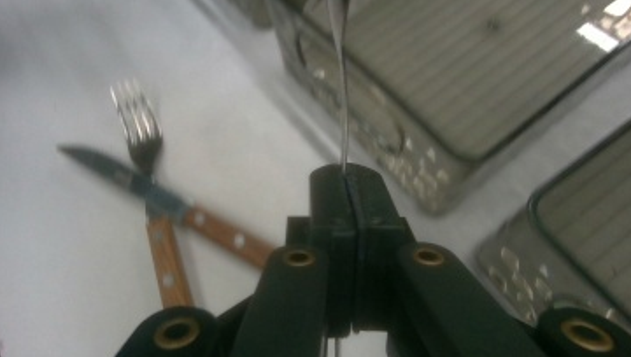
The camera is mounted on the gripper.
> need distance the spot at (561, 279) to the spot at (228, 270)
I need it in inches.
6 in
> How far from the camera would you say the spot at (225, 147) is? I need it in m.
0.25 m
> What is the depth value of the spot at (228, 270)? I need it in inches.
9 in
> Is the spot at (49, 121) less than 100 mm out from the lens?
No
